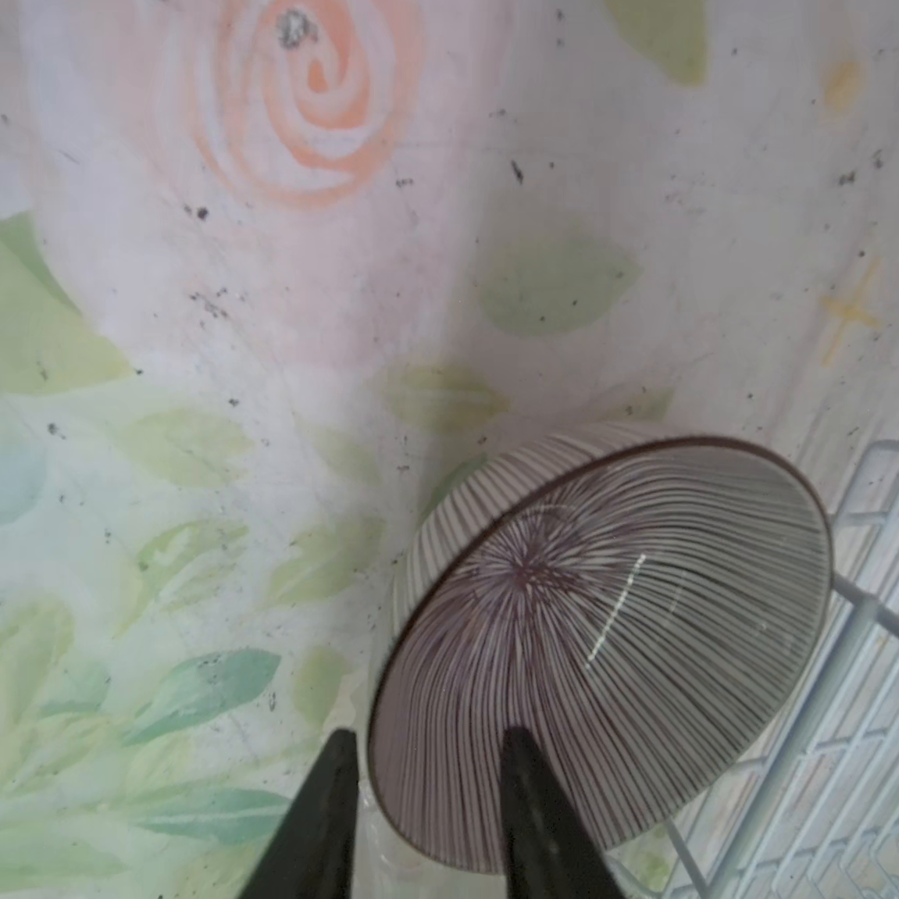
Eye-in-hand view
Operator: With 6cm more along my pointing direction, would I still be short of the ribbed bowl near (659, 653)? True or false?
Robot: False.
Operator: How far do I need to slide sideways to line up with the ribbed bowl, in cm? Reply in plain English.
Robot: Roughly 6.8cm to the right for the ribbed bowl.
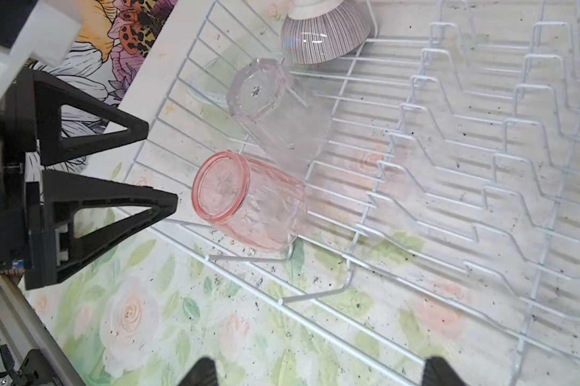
Operator: With 20cm more along my pointing direction, would I still be short of the ribbed grey bowl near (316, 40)? True or false?
Robot: True.
Operator: How far do I need to slide sideways to line up with the ribbed grey bowl, in cm? Reply in plain English.
Robot: Roughly 0.2cm to the right for the ribbed grey bowl.
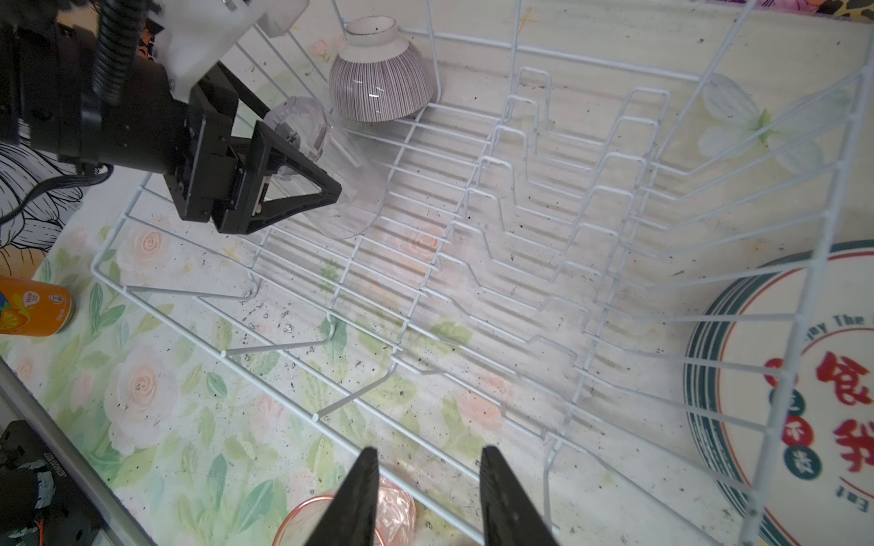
Operator: With 60cm more along my pointing direction, would I still be short of the ribbed grey bowl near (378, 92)? True or false?
Robot: False.
Operator: How far do I need to slide sideways to line up with the ribbed grey bowl, in cm? Reply in plain English.
Robot: Roughly 4.4cm to the left for the ribbed grey bowl.
